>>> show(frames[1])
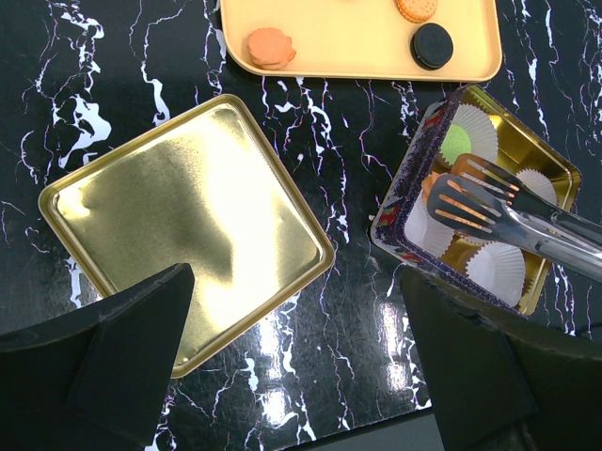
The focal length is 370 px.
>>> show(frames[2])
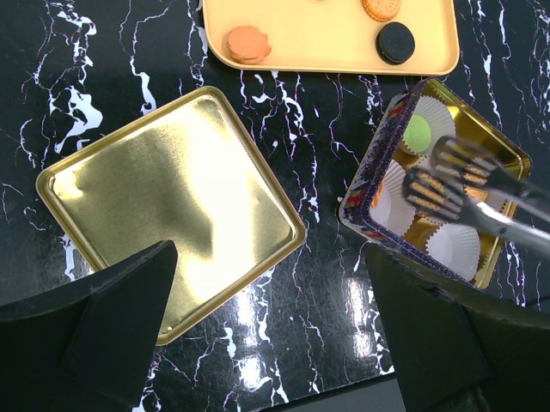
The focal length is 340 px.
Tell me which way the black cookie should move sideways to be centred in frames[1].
Left.
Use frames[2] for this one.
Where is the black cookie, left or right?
Right.
